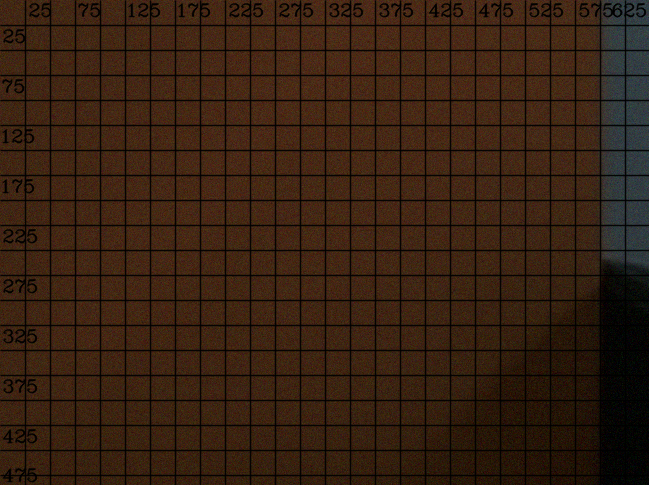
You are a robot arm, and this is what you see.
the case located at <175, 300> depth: 8.3 centimetres
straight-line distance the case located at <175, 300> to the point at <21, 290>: 1.2 centimetres
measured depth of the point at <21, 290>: 8.1 centimetres
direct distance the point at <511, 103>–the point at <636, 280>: 1.8 centimetres
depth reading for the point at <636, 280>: 9.3 centimetres
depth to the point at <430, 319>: 8.9 centimetres
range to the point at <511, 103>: 9.2 centimetres
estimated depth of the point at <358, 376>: 8.7 centimetres
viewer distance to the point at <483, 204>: 9.0 centimetres
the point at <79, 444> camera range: 8.1 centimetres
